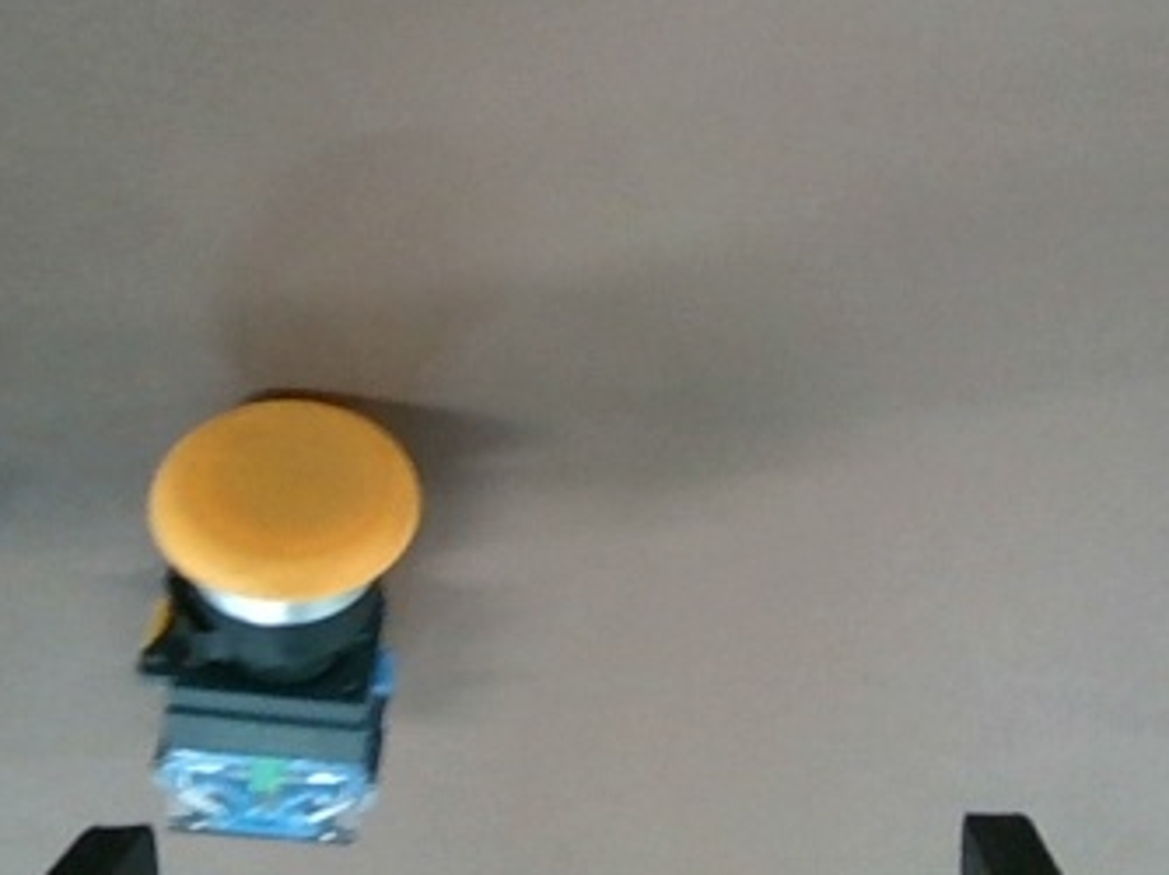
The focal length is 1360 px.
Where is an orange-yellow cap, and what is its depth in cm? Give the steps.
Position in the image: (288, 495)
Edge pixels: (148, 498), (418, 498)
Size in pixels = 418 - 148 = 270 px
True size: about 3.9 cm
Depth = focal length * true size / size in pixels = 1360 * 3.9 / 270 = 19.6 cm
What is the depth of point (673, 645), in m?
0.26
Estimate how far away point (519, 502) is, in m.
0.23
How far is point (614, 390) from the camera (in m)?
0.22
